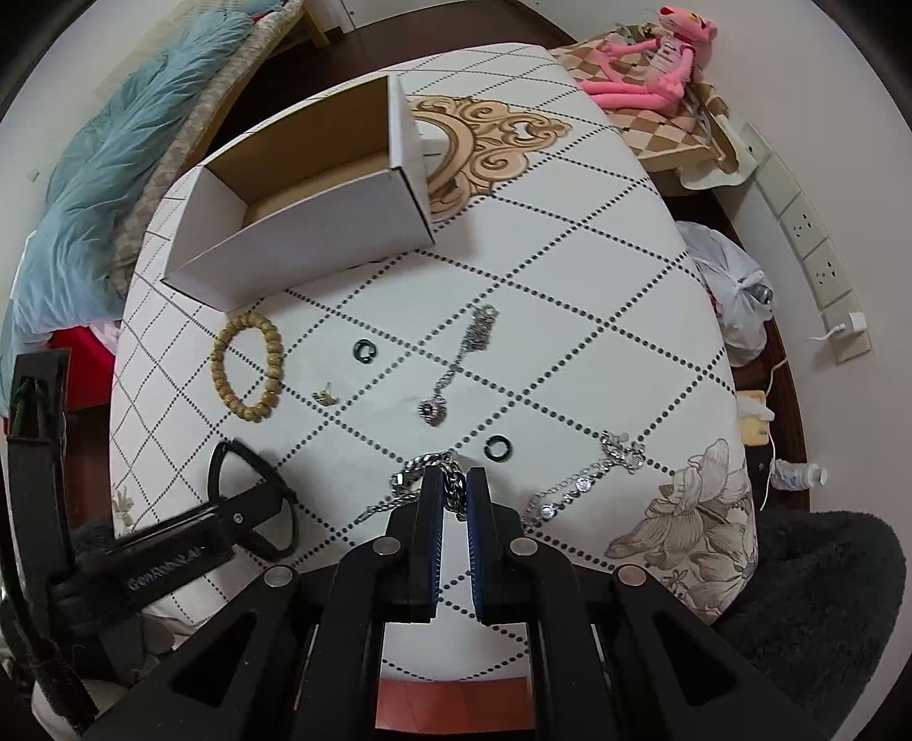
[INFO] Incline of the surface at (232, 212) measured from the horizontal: 88°
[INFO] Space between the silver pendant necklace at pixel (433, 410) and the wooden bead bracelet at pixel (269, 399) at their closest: 93 millimetres
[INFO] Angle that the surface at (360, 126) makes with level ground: 87°
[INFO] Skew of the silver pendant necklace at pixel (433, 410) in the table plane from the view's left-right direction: 59°
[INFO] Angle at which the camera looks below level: 72°
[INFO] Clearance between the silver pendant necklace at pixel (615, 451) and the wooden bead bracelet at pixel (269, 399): 161 millimetres
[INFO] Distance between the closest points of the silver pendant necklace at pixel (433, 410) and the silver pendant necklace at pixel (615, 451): 61 millimetres
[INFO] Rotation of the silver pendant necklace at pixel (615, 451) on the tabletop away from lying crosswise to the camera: 26°
